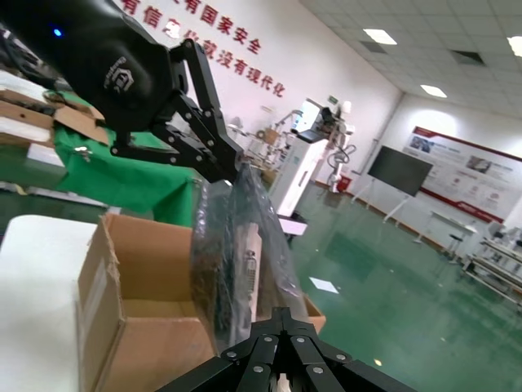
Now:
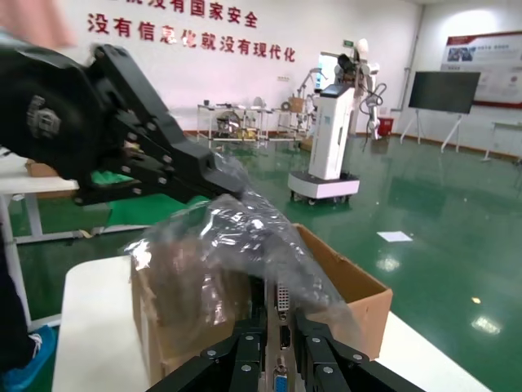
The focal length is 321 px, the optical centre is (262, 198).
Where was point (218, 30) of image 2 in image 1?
[221, 43]
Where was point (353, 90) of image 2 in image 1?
[327, 142]
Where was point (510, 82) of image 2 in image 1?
[453, 182]
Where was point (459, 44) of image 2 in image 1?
[422, 135]
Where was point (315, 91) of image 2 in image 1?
[291, 130]
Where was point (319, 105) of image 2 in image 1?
[292, 145]
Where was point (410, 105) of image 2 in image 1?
[369, 173]
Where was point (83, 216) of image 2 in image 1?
[23, 171]
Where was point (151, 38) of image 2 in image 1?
[154, 25]
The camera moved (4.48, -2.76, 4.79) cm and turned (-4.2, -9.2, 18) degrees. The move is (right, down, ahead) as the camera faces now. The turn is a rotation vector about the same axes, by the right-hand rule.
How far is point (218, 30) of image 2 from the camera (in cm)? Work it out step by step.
In image 1: (221, 43)
Lens distortion: small
Without the rotation = (221, 43) rotated by (4.2, 9.2, -18) degrees = (221, 30)
Parallax in x = 221 - 218 = 3 px, too small to triangulate
Estimated depth ≈ 567.9 cm
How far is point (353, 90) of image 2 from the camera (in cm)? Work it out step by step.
In image 1: (327, 142)
Lens distortion: small
Without the rotation = (327, 142) rotated by (4.2, 9.2, -18) degrees = (358, 88)
Parallax in x = 358 - 353 = 5 px, too small to triangulate
Estimated depth ≈ 293.4 cm
